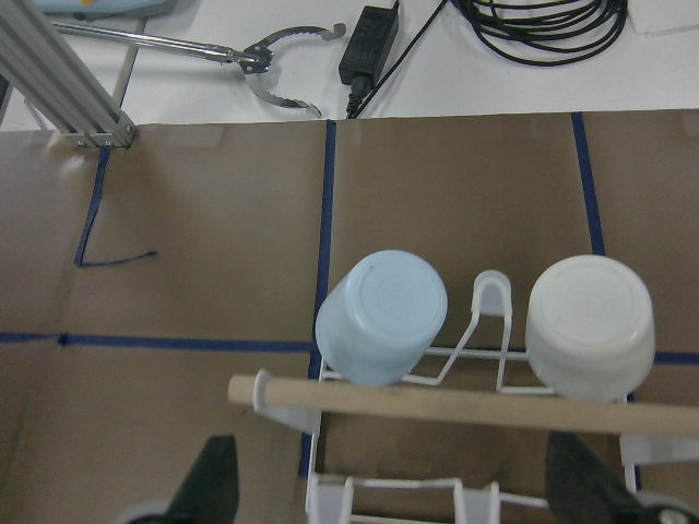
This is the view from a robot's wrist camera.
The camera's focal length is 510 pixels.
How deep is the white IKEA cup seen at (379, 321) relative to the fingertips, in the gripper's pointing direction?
10.9 centimeters.
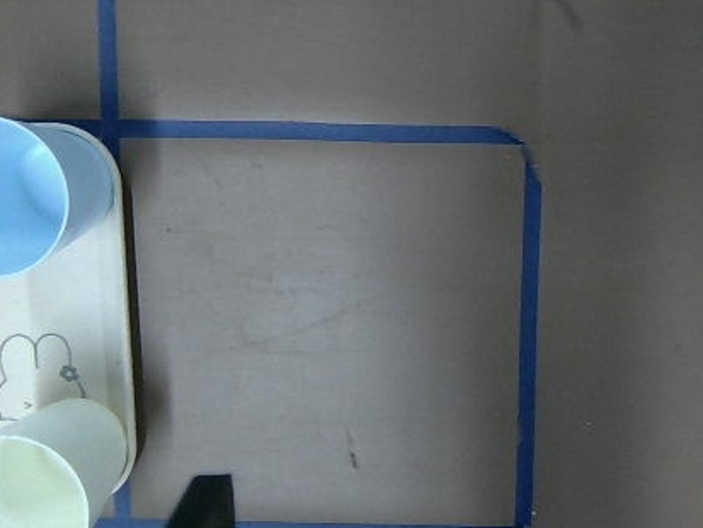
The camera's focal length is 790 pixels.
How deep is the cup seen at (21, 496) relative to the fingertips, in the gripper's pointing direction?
24.1 centimeters.
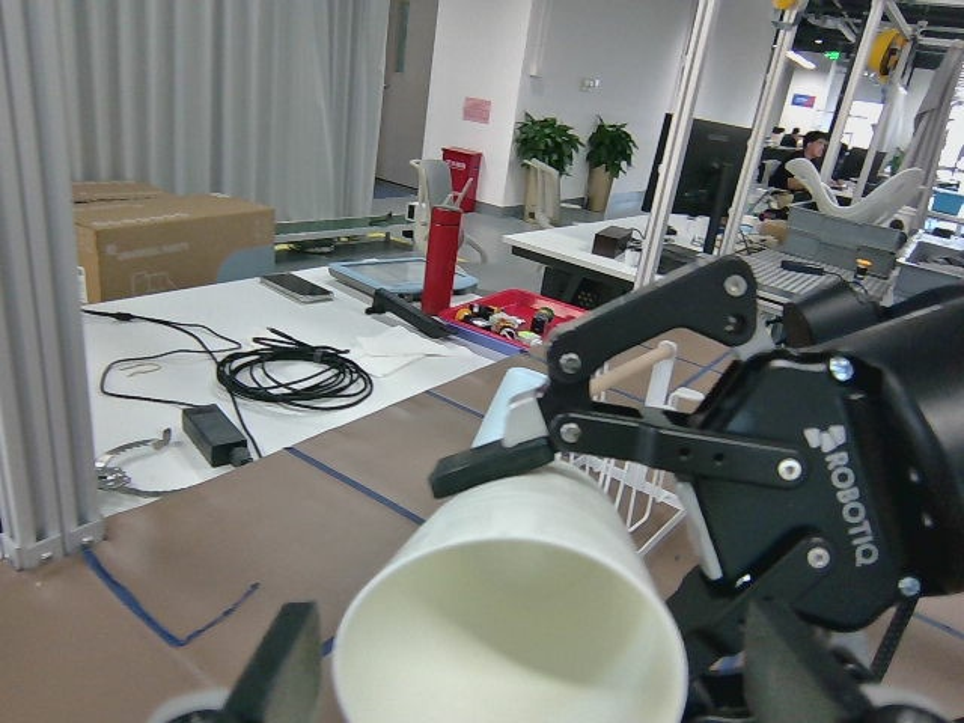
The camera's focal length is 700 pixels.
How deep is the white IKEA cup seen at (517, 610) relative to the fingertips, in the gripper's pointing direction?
3.4 centimeters.
